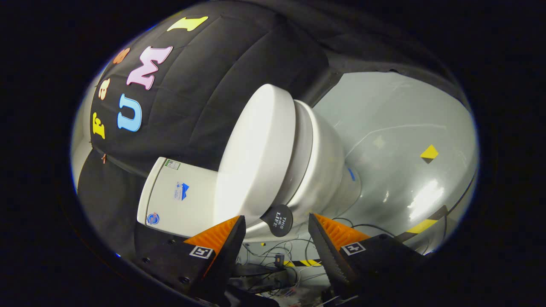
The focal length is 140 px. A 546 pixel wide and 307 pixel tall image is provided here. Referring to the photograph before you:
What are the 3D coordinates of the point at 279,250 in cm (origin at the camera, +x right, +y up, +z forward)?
(1.5, -58.8, 62.4)

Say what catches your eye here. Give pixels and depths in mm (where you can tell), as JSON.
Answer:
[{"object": "white cistern", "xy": [179, 198], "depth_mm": 395}, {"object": "black cloth wall", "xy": [204, 81], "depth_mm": 573}, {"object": "grey glossy floor", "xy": [396, 140]}, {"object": "white toilet", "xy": [324, 170]}]

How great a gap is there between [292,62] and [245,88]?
339 millimetres

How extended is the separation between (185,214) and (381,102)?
96.4cm

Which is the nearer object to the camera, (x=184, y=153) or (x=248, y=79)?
(x=248, y=79)

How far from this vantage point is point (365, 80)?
540mm

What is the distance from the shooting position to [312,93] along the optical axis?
80.7 centimetres

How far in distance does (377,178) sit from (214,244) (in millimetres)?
534

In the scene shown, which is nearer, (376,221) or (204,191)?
(376,221)

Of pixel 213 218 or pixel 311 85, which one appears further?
pixel 311 85

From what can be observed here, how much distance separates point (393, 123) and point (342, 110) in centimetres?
29.9

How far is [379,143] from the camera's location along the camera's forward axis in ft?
1.44

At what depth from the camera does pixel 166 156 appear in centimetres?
81.3

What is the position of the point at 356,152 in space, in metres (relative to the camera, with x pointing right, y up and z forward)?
(0.335, 0.030, 0.516)

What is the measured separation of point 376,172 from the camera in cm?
42.4

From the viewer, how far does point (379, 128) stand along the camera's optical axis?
45.8 centimetres

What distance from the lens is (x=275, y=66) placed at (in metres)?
0.63

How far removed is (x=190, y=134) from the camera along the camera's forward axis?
0.78 meters
